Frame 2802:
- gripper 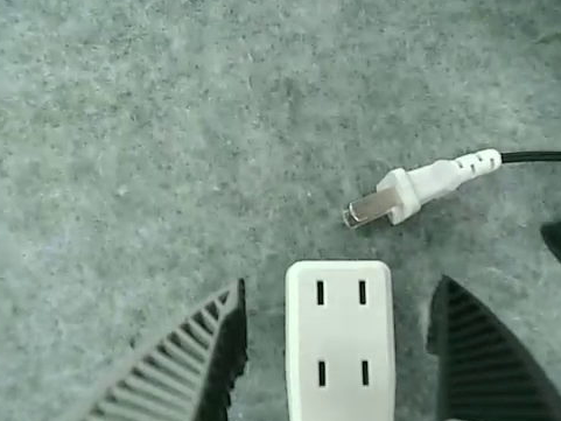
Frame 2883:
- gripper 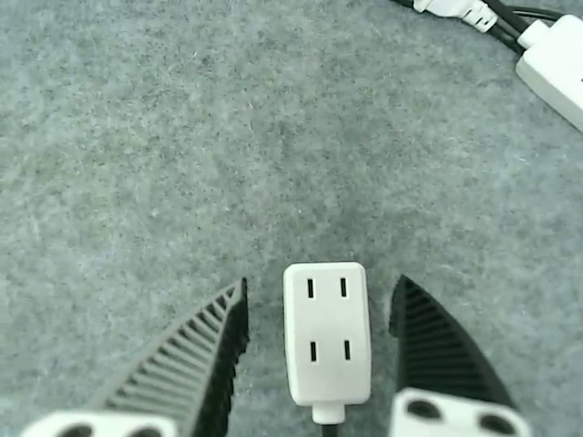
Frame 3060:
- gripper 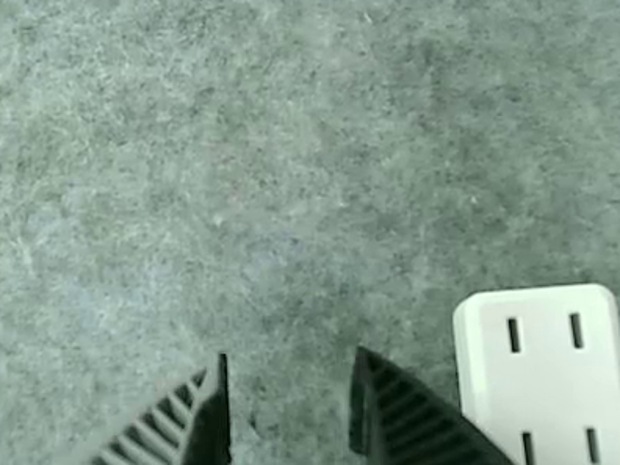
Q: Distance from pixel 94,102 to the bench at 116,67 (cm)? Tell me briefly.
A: Estimated: 1.1 centimetres.
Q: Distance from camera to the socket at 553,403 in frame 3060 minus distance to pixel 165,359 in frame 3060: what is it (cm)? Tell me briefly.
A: Around -2.6 centimetres, I think.
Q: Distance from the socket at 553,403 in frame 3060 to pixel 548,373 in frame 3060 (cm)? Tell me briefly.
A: approx 0.6 centimetres
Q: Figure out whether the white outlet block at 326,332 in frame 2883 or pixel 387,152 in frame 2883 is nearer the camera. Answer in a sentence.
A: The white outlet block at 326,332 in frame 2883 sits closer.
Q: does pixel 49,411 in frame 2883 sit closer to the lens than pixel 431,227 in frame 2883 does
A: yes
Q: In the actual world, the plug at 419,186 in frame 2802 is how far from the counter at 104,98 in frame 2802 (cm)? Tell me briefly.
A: 10.8 centimetres or so.
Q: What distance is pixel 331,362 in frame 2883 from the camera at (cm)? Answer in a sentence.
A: I'd say 14.4 centimetres.
